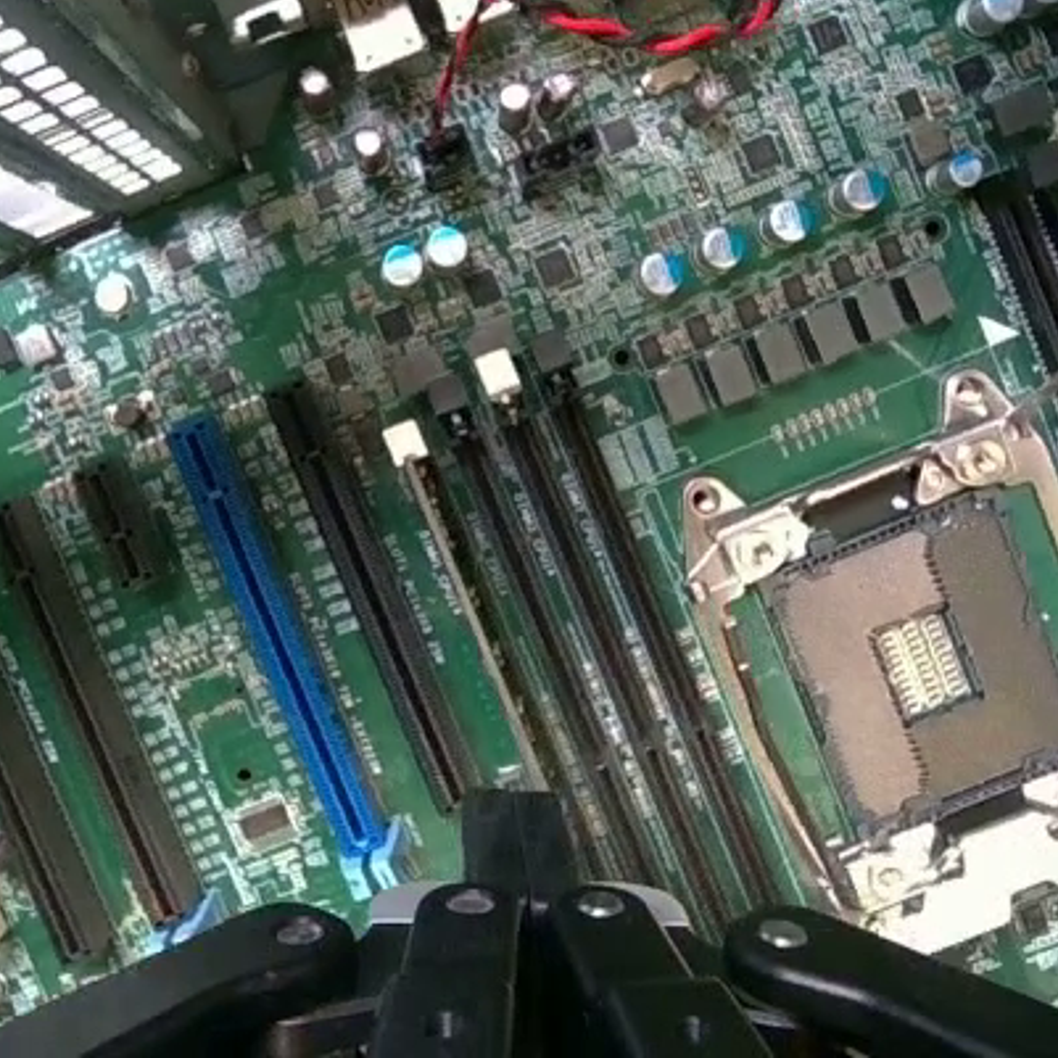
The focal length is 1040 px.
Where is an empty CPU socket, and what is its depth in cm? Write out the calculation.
Pixel: (924, 676)
Endpoints: (875, 536), (976, 800)
Size in the image = sqrt((976 - 875)**2 + (800 - 536)**2) = 283 px
True size ~ 5.7 cm
Depth = focal length * true size / size in the image = 1040 * 5.7 / 283 = 20.9 cm
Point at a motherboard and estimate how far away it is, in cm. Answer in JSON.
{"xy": [647, 244], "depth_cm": 20.6}
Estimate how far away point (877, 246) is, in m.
0.205
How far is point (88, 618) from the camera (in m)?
0.211
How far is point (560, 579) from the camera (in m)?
0.207
